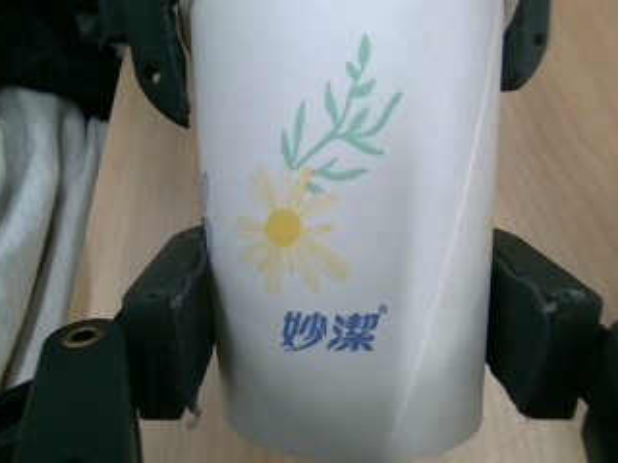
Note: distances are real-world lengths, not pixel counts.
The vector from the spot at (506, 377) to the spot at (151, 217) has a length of 181 millimetres.
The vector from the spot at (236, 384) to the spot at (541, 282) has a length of 56 millimetres.
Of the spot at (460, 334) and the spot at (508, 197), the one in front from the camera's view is the spot at (460, 334).
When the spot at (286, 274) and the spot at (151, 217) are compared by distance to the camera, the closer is the spot at (286, 274).
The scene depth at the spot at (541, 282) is 69 millimetres.
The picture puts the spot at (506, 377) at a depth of 75 millimetres.
